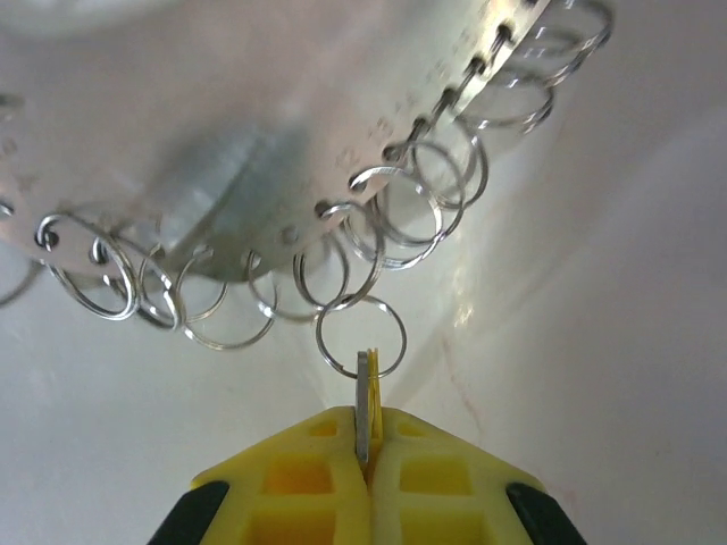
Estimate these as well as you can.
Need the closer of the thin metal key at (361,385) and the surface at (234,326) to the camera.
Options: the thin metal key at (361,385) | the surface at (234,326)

the thin metal key at (361,385)

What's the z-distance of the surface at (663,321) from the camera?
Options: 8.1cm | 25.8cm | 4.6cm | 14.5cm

14.5cm

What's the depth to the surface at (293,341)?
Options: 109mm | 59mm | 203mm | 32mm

109mm

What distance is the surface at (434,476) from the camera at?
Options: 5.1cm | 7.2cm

7.2cm

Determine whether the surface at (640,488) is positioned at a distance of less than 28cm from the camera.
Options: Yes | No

Yes

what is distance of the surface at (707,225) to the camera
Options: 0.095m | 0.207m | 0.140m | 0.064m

0.140m

